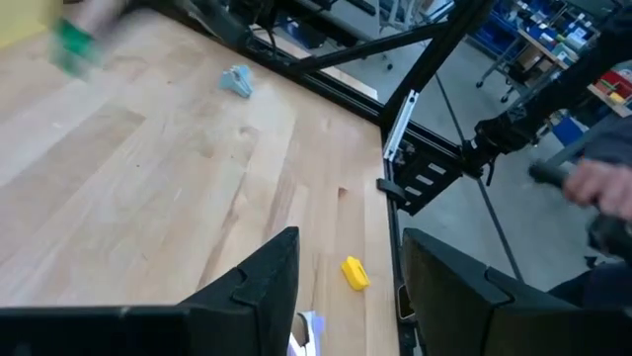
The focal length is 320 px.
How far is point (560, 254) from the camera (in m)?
2.691
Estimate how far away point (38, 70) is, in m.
0.378
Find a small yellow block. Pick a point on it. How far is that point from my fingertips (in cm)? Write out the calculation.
Where the fingertips would meet: pixel (348, 237), depth ≈ 11.0 cm
Small yellow block: pixel (352, 266), depth ≈ 38.6 cm
Forward = object depth - fingertip depth = 38.6 - 11.0 = 27.6 cm
Right of the fingertips ≈ 3.0 cm
Down from the fingertips ≈ 8.3 cm
Distance = √(forward² + right² + down²) = √(27.6² + 3.0² + 8.3²) = 29.0 cm
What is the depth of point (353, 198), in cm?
50.0
